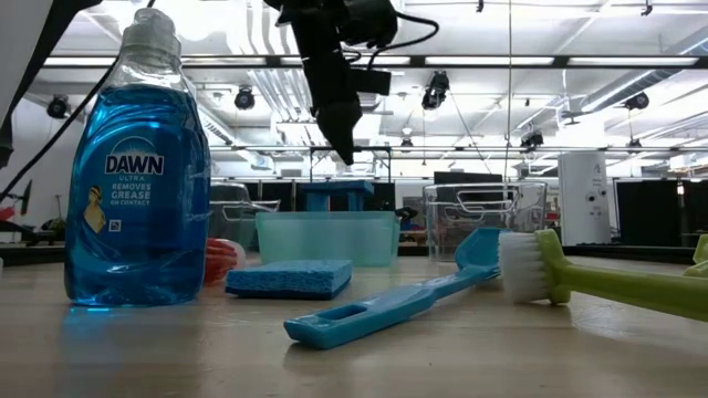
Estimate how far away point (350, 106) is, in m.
0.42
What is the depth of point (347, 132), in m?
0.50
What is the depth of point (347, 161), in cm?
52.8
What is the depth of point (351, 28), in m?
0.47
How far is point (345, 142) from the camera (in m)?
0.51
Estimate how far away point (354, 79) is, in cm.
47.5
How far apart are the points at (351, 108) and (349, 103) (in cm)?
0.7
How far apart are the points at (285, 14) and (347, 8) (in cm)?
7.8
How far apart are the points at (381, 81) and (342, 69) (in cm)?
5.4
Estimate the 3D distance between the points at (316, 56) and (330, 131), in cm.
9.5
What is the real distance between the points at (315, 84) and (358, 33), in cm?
8.6
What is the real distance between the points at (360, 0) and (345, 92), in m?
0.12
